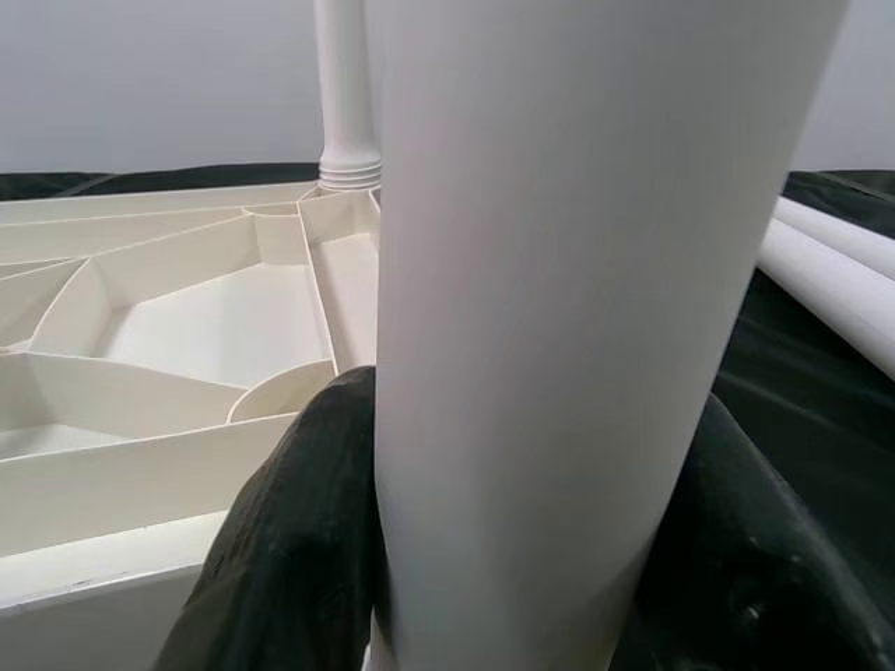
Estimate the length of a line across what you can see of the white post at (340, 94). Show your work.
Physical size ≈ 3.2 cm
Edge pixels: (320, 95), (369, 93)
Size in the image = √((369 − 320)² + (95 − 93)²) = 49 px
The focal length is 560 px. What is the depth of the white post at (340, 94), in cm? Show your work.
Distance = focal length × physical size / size in the image = 560 × 3.2 / 49 = 36.6 cm
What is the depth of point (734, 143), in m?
0.053
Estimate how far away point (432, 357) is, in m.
0.056
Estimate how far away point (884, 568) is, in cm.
17.6
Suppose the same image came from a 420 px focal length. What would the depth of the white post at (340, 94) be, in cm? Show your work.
Distance = focal length × physical size / size in the image = 420 × 3.2 / 49 = 27.4 cm
